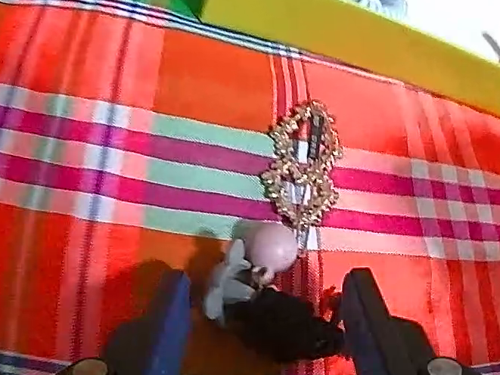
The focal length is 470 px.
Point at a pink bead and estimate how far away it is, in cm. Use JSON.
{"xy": [269, 243], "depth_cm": 13.1}
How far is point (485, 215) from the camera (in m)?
0.182
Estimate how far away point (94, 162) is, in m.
0.138
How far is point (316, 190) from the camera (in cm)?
15.9
